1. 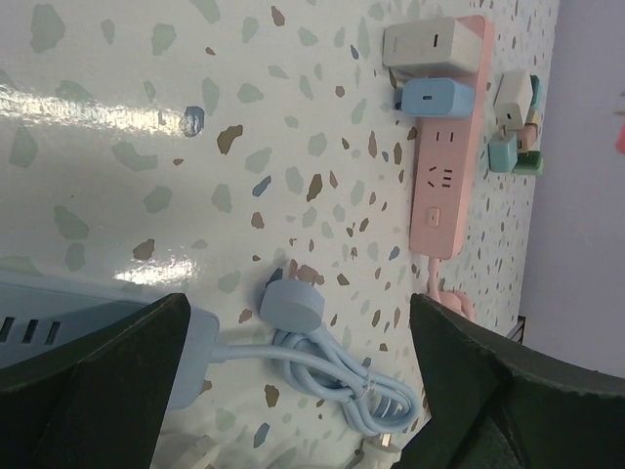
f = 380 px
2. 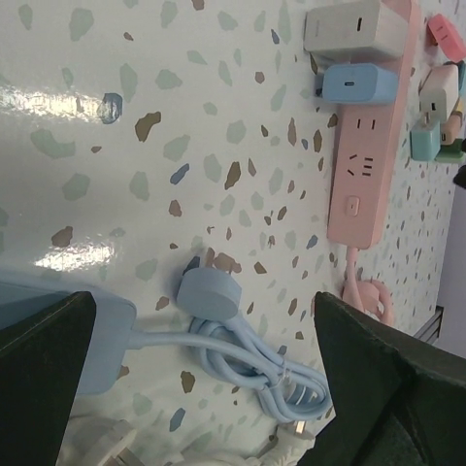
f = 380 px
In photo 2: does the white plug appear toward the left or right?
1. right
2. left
1. right
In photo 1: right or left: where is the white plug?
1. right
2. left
1. right
